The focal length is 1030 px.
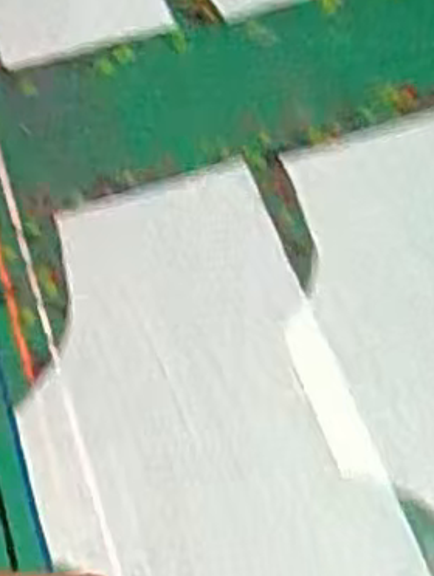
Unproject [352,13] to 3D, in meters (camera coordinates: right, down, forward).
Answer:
(0.100, -0.202, 0.747)

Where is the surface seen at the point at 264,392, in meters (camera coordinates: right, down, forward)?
(0.027, 0.059, 0.588)

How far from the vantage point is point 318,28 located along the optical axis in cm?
74.1

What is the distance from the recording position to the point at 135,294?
0.618 metres

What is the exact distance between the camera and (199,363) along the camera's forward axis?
59.7cm

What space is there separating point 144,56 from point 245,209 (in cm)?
17.1

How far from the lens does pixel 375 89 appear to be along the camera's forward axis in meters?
0.734

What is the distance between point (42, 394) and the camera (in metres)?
0.582

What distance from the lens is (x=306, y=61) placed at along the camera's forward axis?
0.739 meters

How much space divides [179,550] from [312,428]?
10.0 cm

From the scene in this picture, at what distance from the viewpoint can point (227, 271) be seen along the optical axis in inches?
24.43

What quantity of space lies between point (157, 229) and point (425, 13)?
0.272m

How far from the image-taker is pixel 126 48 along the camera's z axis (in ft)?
2.419

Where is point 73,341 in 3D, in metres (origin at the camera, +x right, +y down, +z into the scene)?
(-0.084, 0.031, 0.605)

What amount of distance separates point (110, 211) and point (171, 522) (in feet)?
0.665

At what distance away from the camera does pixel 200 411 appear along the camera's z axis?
58.2 cm

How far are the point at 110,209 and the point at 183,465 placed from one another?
0.174 m
